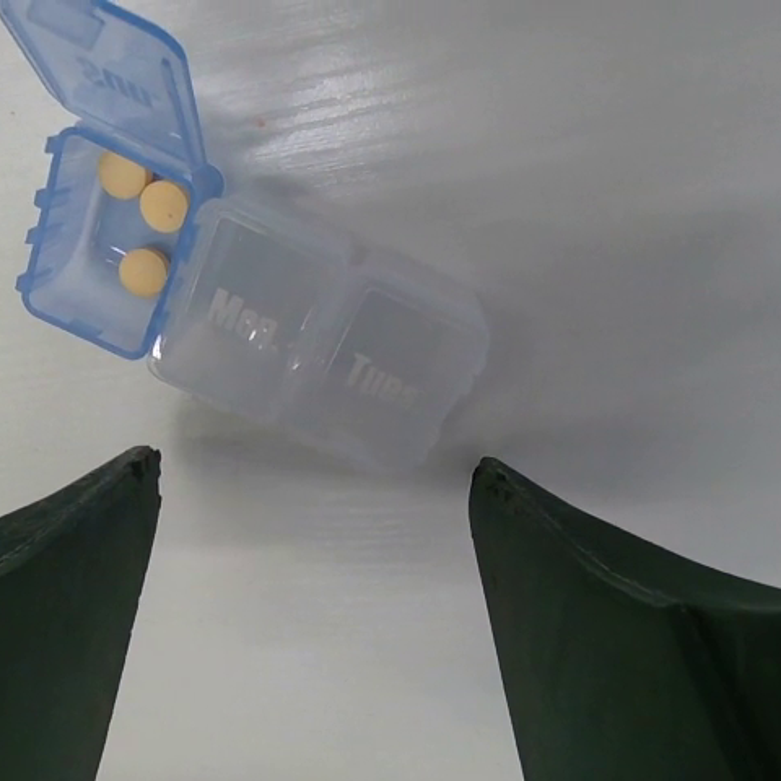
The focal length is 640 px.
| required lateral move for the blue lid | Left |
| fingertips → the pill organizer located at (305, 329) | 4 cm |
